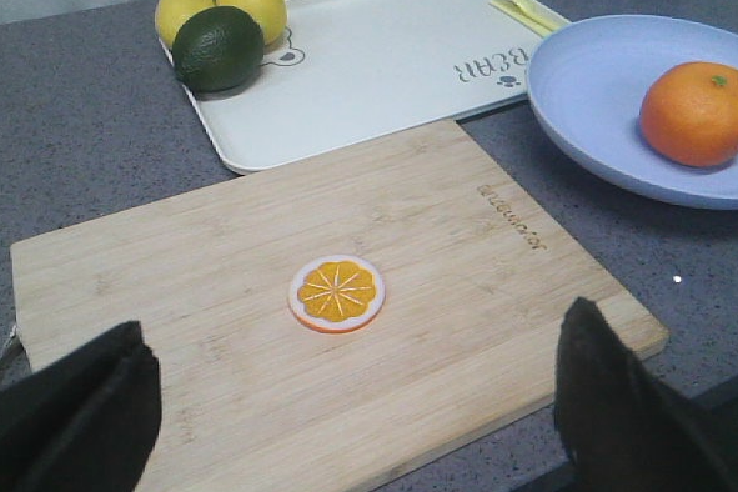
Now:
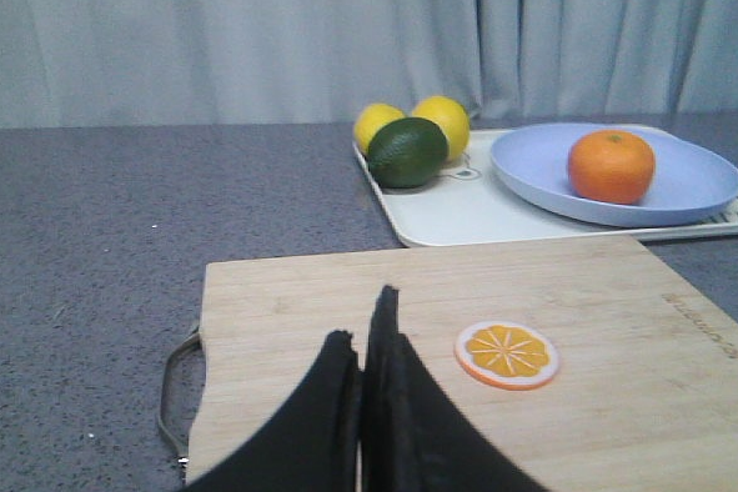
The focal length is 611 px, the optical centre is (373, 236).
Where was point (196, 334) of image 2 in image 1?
[16, 338]
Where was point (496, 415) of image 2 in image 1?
[329, 364]
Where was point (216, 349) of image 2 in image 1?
[40, 356]
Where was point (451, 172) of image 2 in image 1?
[273, 58]
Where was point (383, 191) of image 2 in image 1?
[200, 100]
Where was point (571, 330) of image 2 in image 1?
[395, 249]
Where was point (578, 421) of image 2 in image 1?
[402, 351]
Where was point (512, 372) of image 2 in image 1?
[342, 314]
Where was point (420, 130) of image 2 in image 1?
[227, 24]
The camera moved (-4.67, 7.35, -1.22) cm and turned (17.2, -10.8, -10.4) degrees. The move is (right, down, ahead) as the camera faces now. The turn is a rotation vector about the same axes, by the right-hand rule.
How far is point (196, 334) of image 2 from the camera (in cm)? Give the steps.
Same point in image 1: (16, 338)
Lens distortion: small
Without the rotation = (16, 338) rotated by (-17.2, 10.8, 10.4) degrees = (107, 464)
Parallax in y = 464 − 334 = 130 px
Pixels from centre = 464 − 236 = 228 px
Depth = (focal length × move down − pixels from centre × move ahead) ÷ parallax = (611 × 7.35 − 228 × (-1.22)) ÷ 130 = (4490.85 − (-278.16)) ÷ 130 = 4769.01 ÷ 130 = 36.7 cm
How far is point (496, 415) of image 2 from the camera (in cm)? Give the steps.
Same point in image 1: (329, 364)
Lens distortion: small
Without the rotation = (329, 364) rotated by (-17.2, 10.8, 10.4) degrees = (403, 574)
Parallax in y = 574 − 415 = 159 px
Pixels from centre = 574 − 236 = 338 px
Depth = (focal length × move down − pixels from centre × move ahead) ÷ parallax = (611 × 7.35 − 338 × (-1.22)) ÷ 159 = (4490.85 − (-412.36)) ÷ 159 = 4903.21 ÷ 159 = 30.8 cm
